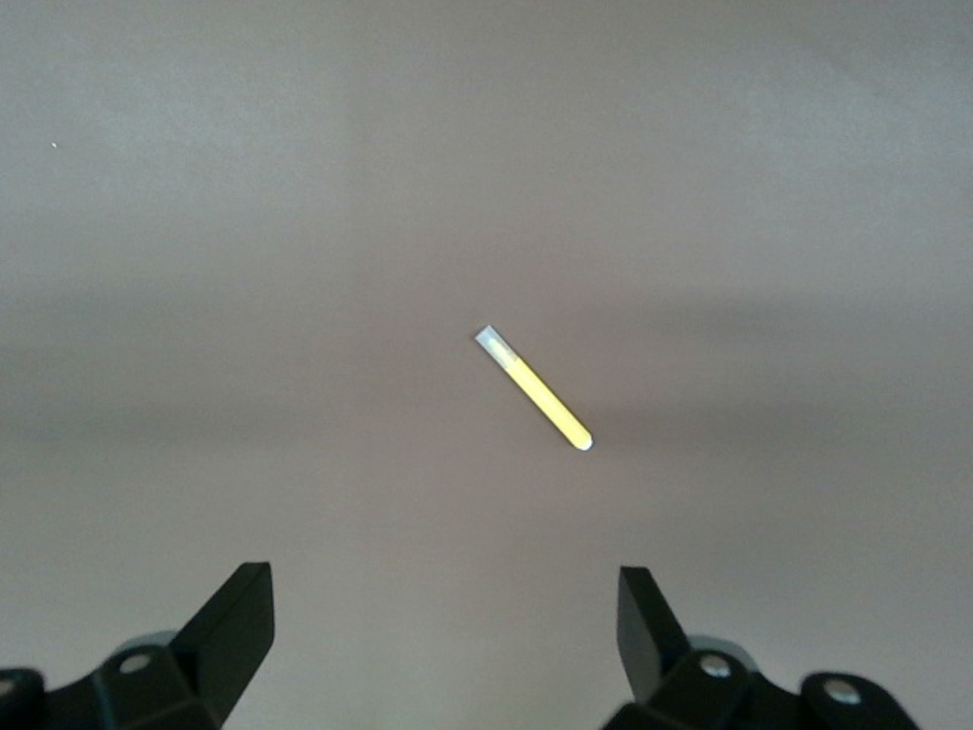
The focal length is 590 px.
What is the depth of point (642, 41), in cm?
41.3
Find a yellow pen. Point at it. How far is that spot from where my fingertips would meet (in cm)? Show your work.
Where the fingertips would meet: pixel (451, 581), depth ~ 16.4 cm
Yellow pen: pixel (488, 338), depth ~ 47.0 cm
Forward = object depth - fingertip depth = 47.0 - 16.4 = 30.6 cm
Right of the fingertips ~ 1.0 cm
Down from the fingertips ~ -8.3 cm
Straight-line distance = sqrt(forward**2 + right**2 + down**2) = sqrt(30.6**2 + 1.0**2 + (-8.3)**2) = 31.7 cm
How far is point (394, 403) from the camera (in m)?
0.486
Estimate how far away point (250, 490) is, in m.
0.507
